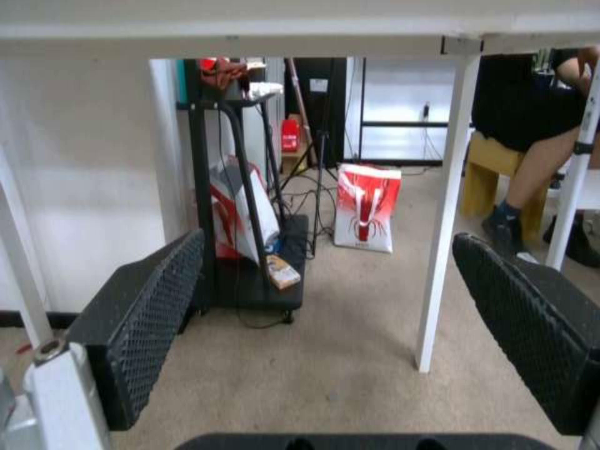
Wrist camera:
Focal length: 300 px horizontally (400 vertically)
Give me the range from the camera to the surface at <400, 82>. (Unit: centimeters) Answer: 267.6 centimeters.
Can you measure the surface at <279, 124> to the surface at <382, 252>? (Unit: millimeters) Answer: 1292 millimeters.
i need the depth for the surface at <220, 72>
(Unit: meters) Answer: 0.932 meters.
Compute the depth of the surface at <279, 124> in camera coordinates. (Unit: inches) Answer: 95.0 inches.
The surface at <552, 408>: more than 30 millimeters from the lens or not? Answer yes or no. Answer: Yes.
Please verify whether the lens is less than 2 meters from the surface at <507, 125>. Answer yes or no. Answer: Yes.
